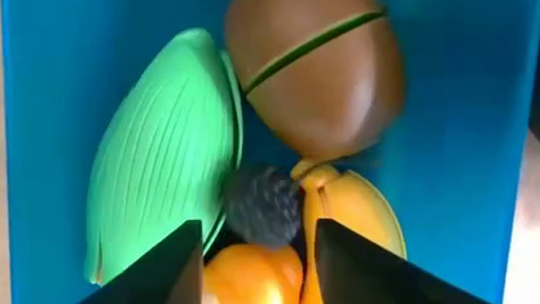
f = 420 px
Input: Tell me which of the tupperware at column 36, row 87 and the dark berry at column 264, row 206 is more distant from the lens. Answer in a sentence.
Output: The tupperware, it's more distant.
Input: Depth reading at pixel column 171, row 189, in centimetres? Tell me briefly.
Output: 12.6 cm from the camera.
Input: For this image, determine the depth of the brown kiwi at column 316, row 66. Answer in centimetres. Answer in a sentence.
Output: It's about 12.3 cm away.
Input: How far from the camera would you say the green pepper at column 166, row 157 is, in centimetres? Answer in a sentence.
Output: That's 12.5 cm.
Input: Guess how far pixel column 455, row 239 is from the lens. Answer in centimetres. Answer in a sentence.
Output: That's 17.2 cm.
